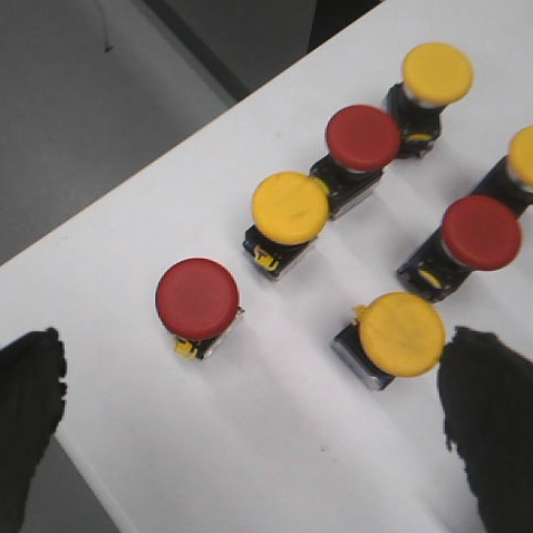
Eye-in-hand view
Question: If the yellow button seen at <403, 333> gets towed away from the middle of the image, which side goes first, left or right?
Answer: right

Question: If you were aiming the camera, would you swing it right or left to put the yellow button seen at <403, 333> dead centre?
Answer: right

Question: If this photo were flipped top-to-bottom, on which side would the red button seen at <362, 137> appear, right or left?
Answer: right

